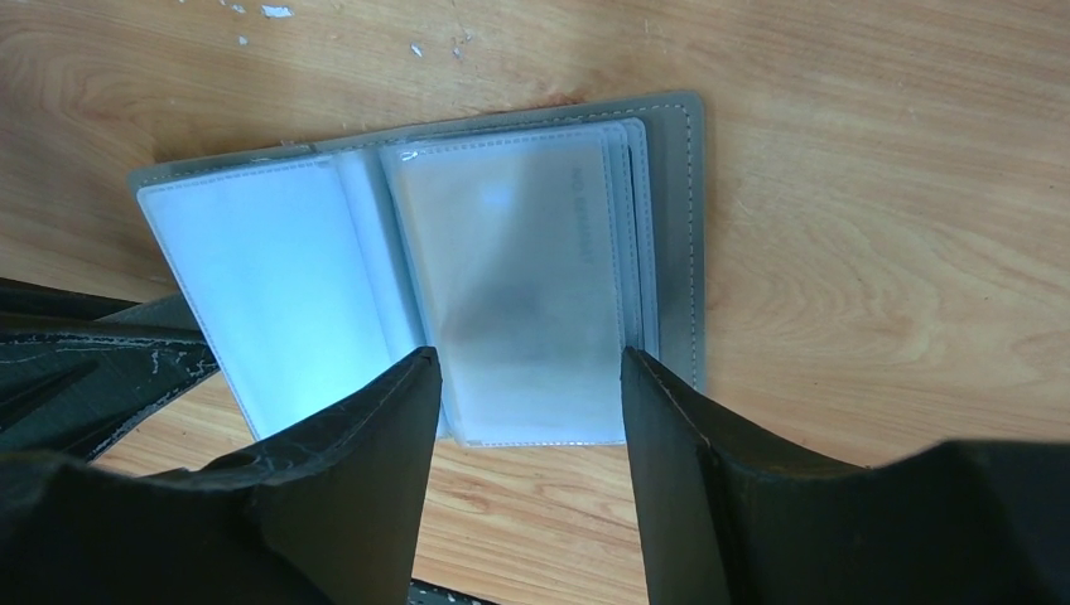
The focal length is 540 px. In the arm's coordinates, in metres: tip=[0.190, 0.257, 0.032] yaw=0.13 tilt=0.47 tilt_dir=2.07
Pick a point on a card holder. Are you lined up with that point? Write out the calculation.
Card holder: at (340, 265)
Where the gripper would land: (513, 351)
Error right in the picture ≈ -0.048 m
Error up in the picture ≈ 0.024 m
Picture right, in the arm's axes = (cos(yaw), sin(yaw)) = (cos(0.13), sin(0.13)) = (0.992, 0.130)
Picture up, in the arm's axes = (-sin(yaw), cos(yaw)) = (-0.130, 0.992)
Move = error right × picture right + error up × picture up = -0.048 × (0.992, 0.130) + 0.024 × (-0.130, 0.992) = (-0.051, 0.018) m
New position = tip + move = (0.190, 0.257) + (-0.051, 0.018) = (0.139, 0.275) m
Length of the move = √((-0.051)² + 0.018²) = 0.054 m
Lined up (within 0.02 m)? 0.054 ≥ 0.02, so no
